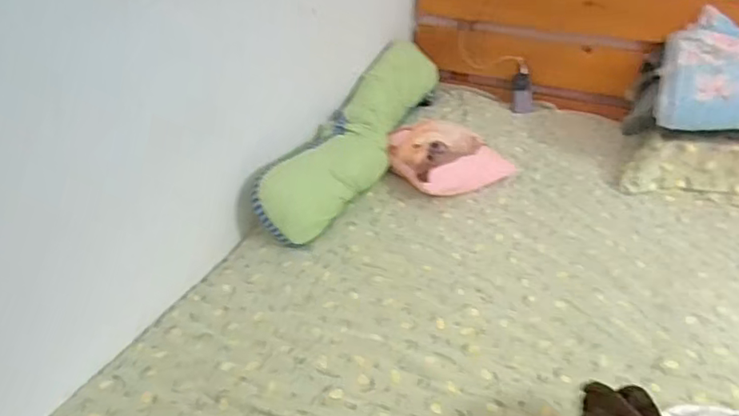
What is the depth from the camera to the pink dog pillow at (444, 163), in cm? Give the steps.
Edge pixels: (389, 167), (516, 167)
Real span across the view ≈ 32.1 cm
Apparent span = 516 - 389 = 127 px
Focal length ≈ 570 px
Depth = focal length × real span / apparent span = 570 × 32.1 / 127 = 144.1 cm
